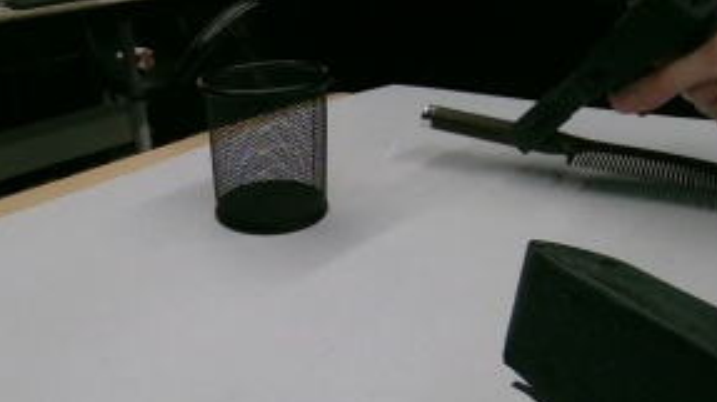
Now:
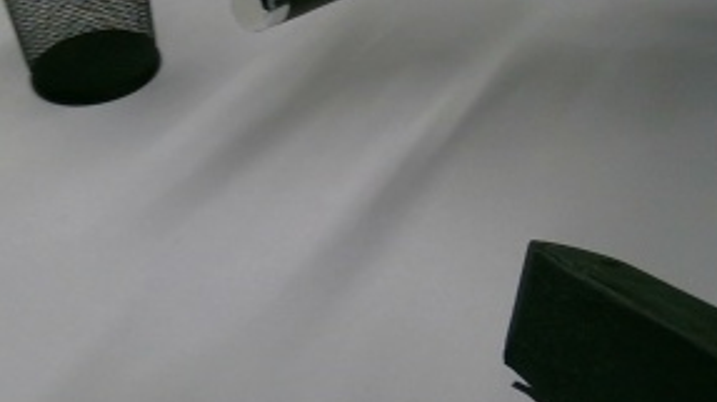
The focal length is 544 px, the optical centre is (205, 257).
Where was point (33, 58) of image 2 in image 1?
[221, 195]
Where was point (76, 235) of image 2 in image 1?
[239, 333]
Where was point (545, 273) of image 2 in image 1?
on the gripper
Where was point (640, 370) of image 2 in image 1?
on the gripper
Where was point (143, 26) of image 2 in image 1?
[316, 181]
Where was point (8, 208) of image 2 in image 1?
[185, 304]
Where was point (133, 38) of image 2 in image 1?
[306, 189]
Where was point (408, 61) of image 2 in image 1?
[562, 232]
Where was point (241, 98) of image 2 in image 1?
[395, 245]
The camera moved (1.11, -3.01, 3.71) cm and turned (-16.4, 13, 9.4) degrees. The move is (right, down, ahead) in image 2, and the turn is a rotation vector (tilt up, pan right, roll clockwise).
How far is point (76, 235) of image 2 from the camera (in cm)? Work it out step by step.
Match in image 1: (239, 333)
Lens distortion: small
Without the rotation = (239, 333) rotated by (16.4, -13, -9.4) degrees = (114, 180)
Parallax in y = 180 - 235 = -55 px
Pixels from centre = 180 - 257 = -77 px
Depth = (focal length * move down - pixels from centre * move ahead) / parallax = (544 * (-3.01) - (-77) * 3.71) / (-55) = (-1637.44 - (-285.67)) / (-55) = -1351.77 / (-55) = 24.6 cm
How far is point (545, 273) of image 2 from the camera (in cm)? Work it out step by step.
Match in image 1: it moves with the camera, so can't triangulate
Depth ~ 8.1 cm
